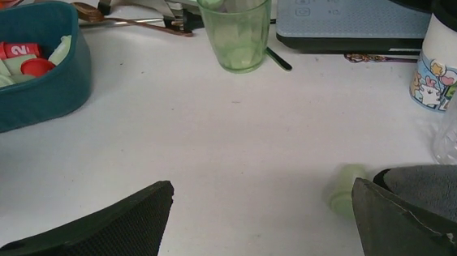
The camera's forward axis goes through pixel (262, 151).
Give the vector from the gripper fingertips to the green cup in m, in the camera frame with x right, y down, z forward.
(-0.030, -0.203, 0.241)
